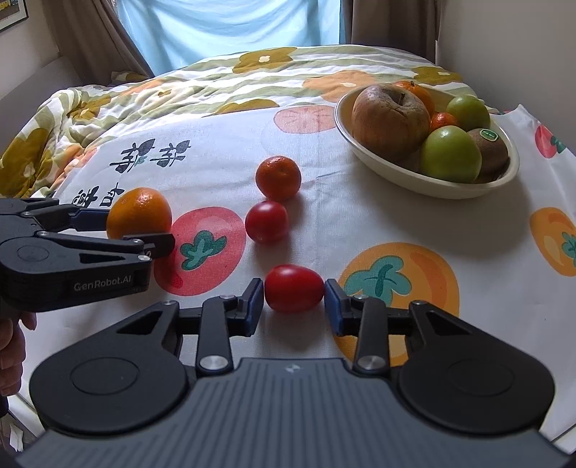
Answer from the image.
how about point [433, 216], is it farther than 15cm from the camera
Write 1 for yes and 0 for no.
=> 1
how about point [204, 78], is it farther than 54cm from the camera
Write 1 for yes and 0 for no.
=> 1
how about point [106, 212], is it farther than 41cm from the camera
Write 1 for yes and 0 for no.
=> 0
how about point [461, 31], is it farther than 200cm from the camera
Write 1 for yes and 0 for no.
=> 0
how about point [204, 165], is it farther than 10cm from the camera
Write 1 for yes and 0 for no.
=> 1
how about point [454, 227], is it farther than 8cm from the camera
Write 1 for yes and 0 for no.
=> 1
